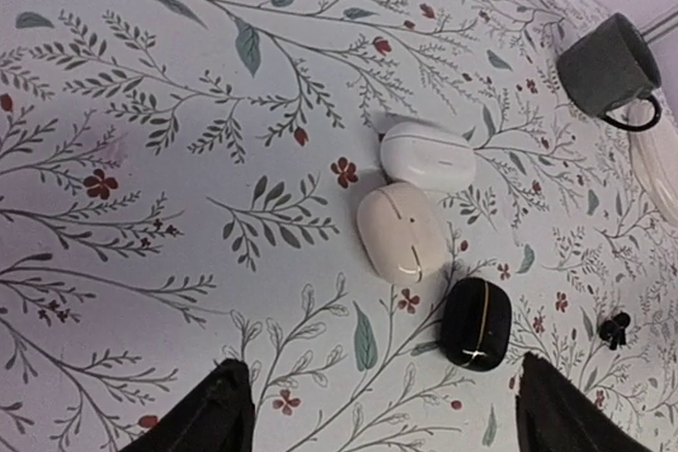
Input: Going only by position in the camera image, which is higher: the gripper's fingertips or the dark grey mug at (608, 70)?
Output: In the camera image, the dark grey mug at (608, 70) appears higher than the gripper's fingertips.
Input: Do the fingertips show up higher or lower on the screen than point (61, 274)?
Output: In the image, the fingertips appear lower than point (61, 274).
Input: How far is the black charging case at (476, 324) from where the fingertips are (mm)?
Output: Something like 140 mm.
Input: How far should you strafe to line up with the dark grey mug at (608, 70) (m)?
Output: 0.222 m to the right, more or less.
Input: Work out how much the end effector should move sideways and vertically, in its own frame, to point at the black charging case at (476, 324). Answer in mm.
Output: It's 49 mm to the right and 86 mm down in the gripper's frame.
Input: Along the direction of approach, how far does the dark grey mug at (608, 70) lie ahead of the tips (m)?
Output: About 0.325 m, forward only.
